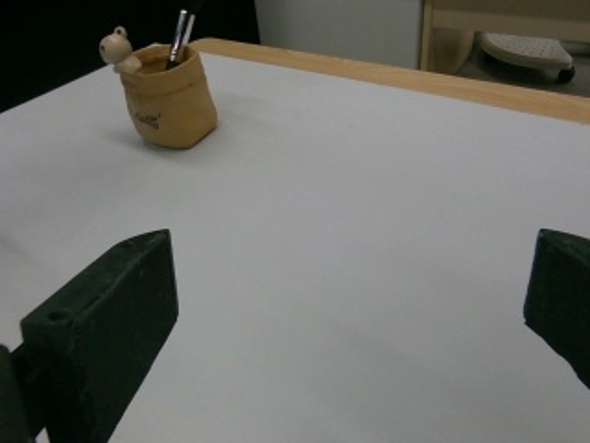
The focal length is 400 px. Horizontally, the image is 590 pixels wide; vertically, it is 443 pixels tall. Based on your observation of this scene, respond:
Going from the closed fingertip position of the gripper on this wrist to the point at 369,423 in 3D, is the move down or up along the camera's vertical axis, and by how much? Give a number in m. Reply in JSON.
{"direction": "down", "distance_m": 0.089}

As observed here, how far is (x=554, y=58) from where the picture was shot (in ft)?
5.025

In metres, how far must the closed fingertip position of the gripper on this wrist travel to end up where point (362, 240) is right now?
0.165

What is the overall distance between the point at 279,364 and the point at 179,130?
0.824 ft

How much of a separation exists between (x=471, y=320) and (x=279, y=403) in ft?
0.371

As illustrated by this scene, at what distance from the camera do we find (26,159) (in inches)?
16.61

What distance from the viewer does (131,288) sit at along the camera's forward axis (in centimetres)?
7.6

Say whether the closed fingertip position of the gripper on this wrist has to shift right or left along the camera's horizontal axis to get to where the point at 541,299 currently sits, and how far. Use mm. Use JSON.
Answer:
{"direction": "right", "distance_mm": 42}

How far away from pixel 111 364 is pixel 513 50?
195.2 cm

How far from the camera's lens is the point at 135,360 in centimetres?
7.6

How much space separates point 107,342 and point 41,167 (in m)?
0.408

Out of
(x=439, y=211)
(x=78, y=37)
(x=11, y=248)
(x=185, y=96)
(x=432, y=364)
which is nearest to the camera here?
(x=432, y=364)

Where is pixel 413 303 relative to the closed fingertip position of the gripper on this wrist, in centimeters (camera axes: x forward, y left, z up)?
(12.0, -5.5, -4.2)

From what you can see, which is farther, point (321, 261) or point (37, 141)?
point (37, 141)

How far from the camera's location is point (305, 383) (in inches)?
8.11

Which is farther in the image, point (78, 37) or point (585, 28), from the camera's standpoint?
point (585, 28)

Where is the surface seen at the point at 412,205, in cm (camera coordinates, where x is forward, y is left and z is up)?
(29.3, -8.7, 1.2)

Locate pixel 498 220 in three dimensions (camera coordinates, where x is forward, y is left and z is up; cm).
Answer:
(27.0, -14.1, 0.1)

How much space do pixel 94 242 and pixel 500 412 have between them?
0.288 m

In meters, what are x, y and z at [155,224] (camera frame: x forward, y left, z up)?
(0.316, 0.107, -0.002)

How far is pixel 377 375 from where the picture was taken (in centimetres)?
20.3

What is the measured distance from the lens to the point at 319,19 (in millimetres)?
1538

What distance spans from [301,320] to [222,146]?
215mm

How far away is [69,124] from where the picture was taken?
47.2 cm

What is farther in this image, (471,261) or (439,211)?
(439,211)

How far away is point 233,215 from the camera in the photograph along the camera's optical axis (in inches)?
12.32

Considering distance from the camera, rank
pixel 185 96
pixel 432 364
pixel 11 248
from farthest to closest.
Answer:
pixel 185 96 > pixel 11 248 > pixel 432 364
